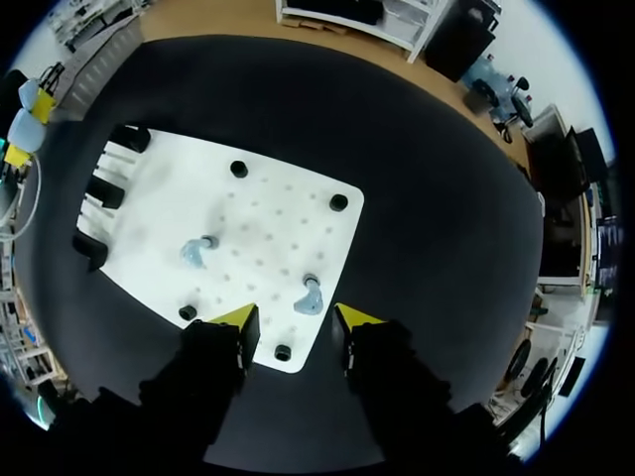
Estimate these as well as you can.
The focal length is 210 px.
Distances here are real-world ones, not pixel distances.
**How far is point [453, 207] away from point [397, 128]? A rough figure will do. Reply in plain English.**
The distance is about 4 inches.

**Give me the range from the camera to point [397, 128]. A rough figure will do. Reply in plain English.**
7 inches.

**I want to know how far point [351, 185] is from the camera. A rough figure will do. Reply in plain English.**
6 inches from the camera.

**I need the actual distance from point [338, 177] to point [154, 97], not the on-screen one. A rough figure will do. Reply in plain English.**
Around 10 inches, point to point.

